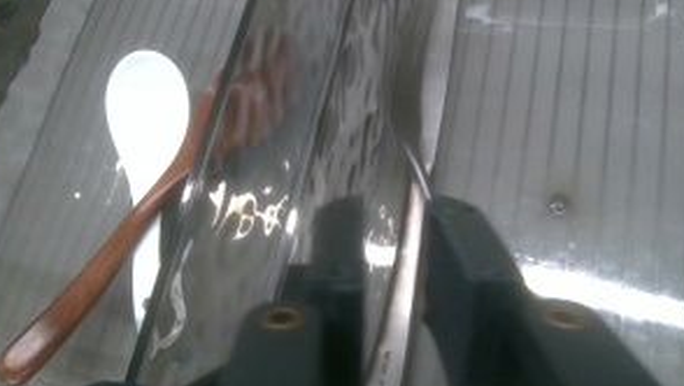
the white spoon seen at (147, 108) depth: 23.4 cm
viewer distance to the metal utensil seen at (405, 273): 19.9 cm
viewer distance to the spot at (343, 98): 16.2 cm
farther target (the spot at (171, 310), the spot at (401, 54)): the spot at (401, 54)
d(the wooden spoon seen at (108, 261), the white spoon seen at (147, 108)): 7.2 cm
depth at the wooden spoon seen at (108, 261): 20.9 cm
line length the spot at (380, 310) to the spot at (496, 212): 6.0 cm
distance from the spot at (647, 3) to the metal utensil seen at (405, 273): 15.6 cm
